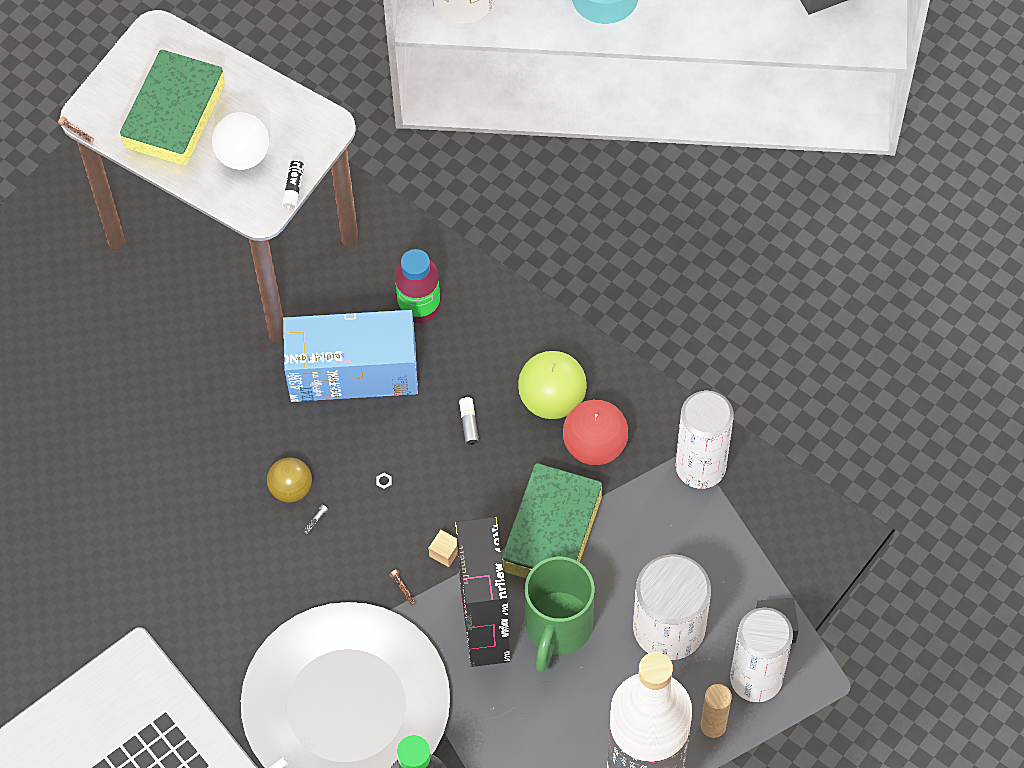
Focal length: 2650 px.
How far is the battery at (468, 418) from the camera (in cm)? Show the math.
Actual size: about 5.1 cm
Edge pixels: (465, 398), (472, 444)
Size in the image = sqrt((472 - 465)^2 + (444 - 398)^2) = 47 px
Depth = focal length * actual size / size in the image = 2650 * 5.1 / 47 = 287.6 cm
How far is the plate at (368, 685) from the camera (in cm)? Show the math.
Actual size: about 20.6 cm
Edge pixels: (243, 685), (448, 685)
Size in the image = 448 - 243 = 205 px
Depth = focal length * actual size / size in the image = 2650 * 20.6 / 205 = 266.3 cm
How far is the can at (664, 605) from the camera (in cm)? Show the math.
Actual size: about 7.2 cm
Edge pixels: (635, 603), (708, 610)
Size in the image = sqrt((708 - 635)^2 + (610 - 603)^2) = 73 px
Depth = focal length * actual size / size in the image = 2650 * 7.2 / 73 = 261.4 cm
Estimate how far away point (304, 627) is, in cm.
269.8
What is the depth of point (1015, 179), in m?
3.747
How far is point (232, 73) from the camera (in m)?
2.718
